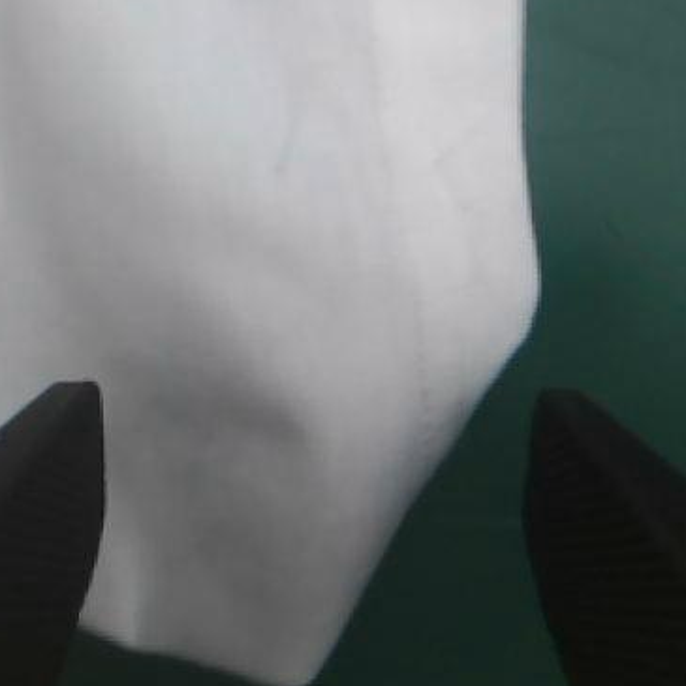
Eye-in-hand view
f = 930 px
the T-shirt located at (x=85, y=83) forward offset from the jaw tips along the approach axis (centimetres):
3.4
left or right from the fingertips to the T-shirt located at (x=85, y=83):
left
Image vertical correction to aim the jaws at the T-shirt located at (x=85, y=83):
up
